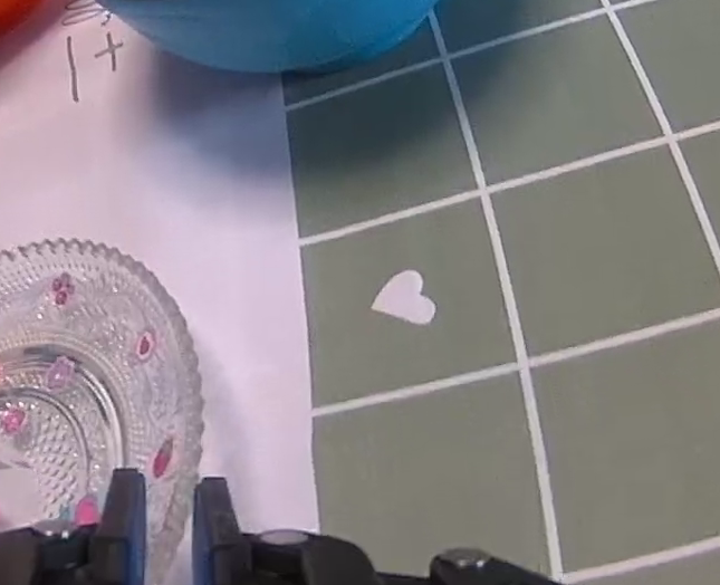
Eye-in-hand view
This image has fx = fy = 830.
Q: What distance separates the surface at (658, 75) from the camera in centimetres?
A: Approx. 20.4 centimetres.
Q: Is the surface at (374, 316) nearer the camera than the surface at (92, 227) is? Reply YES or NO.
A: YES.
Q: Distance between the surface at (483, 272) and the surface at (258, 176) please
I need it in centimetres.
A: Approx. 7.2 centimetres.
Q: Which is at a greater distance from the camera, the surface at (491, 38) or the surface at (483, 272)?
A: The surface at (491, 38).
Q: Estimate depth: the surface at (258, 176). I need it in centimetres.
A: Approx. 22.9 centimetres.
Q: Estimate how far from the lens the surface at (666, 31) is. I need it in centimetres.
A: Approx. 20.9 centimetres.
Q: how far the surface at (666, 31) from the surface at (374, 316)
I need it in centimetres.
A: Approx. 11.2 centimetres.
